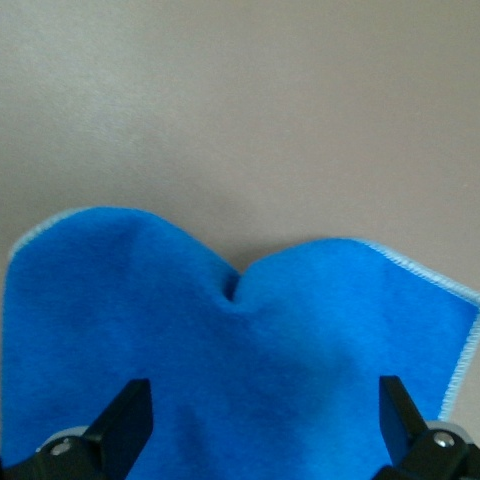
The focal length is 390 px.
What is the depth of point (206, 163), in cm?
20.6
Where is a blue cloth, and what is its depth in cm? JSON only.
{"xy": [264, 360], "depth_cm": 16.1}
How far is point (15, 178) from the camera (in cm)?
19.5
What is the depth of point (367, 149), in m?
0.215
